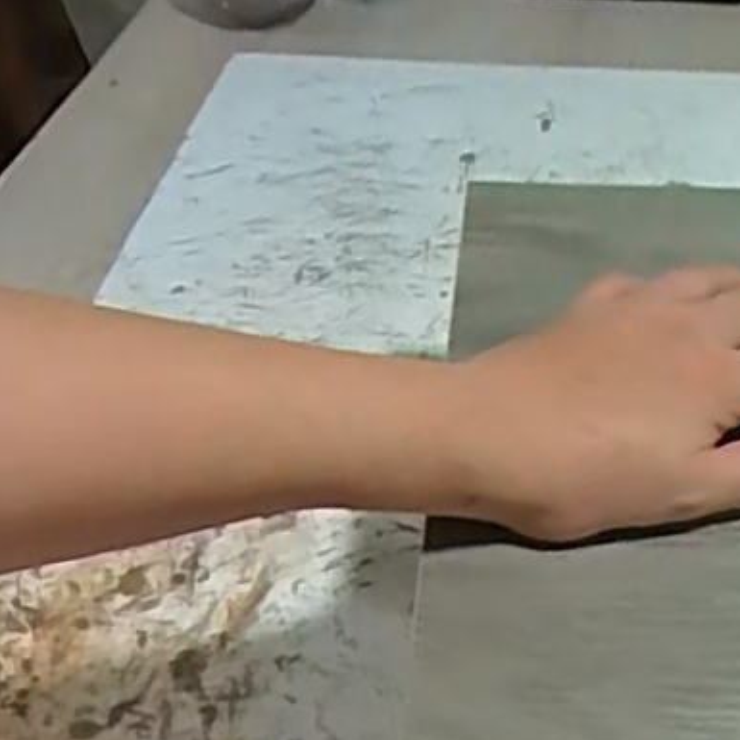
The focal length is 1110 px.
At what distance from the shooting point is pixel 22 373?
24.9 cm

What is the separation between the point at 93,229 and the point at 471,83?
37.2 cm

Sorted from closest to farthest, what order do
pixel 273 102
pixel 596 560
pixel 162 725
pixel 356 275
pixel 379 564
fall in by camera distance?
pixel 596 560, pixel 162 725, pixel 379 564, pixel 356 275, pixel 273 102

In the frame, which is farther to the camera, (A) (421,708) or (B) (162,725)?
(B) (162,725)

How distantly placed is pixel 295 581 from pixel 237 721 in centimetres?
7.1

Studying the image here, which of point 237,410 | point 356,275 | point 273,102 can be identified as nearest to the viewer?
point 237,410

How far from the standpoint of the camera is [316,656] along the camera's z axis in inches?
17.84

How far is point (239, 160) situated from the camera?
2.435 ft

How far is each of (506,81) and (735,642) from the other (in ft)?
1.793

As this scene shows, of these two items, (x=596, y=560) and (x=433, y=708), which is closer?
(x=433, y=708)

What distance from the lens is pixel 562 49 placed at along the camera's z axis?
83.7cm

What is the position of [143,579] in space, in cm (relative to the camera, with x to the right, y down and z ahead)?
(-9.9, 9.2, 49.1)

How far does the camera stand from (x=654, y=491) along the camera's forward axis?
0.316 metres

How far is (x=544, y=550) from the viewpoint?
32.5 centimetres

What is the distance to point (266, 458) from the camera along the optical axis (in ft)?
0.902

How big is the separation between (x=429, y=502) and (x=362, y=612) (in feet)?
0.573

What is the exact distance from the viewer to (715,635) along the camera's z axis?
302 mm

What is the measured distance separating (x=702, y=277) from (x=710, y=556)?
0.098 meters

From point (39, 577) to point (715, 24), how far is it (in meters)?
0.643

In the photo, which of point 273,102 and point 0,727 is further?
point 273,102

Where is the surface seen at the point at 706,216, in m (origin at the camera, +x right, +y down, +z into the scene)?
(0.138, -0.063, 0.453)

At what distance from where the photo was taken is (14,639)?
18.50 inches

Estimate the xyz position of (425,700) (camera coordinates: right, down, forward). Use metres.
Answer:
(0.015, 0.086, 0.290)
